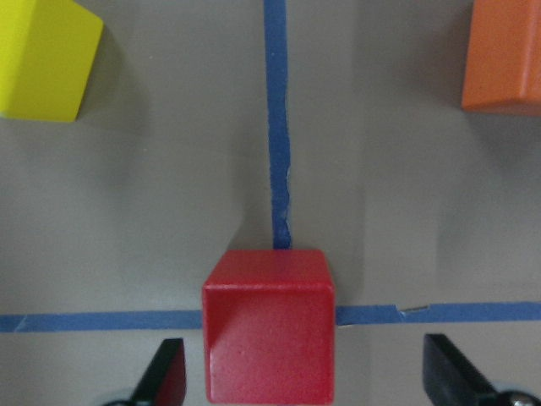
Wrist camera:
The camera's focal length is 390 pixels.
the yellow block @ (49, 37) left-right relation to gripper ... left
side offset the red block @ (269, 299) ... left 0.5 inches
